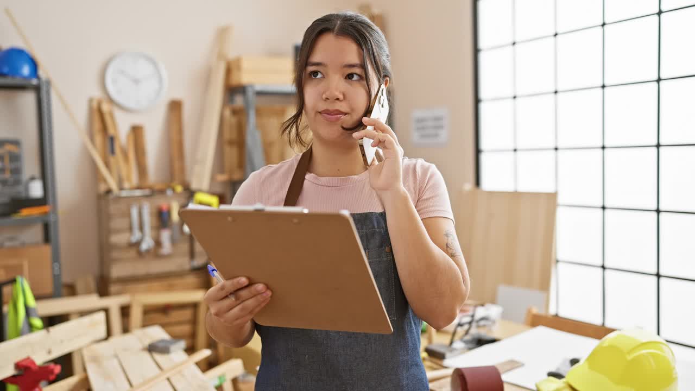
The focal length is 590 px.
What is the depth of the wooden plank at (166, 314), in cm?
384.8
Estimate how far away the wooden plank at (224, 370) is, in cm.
243.2
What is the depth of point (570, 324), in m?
2.201
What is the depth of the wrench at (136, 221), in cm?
373.2
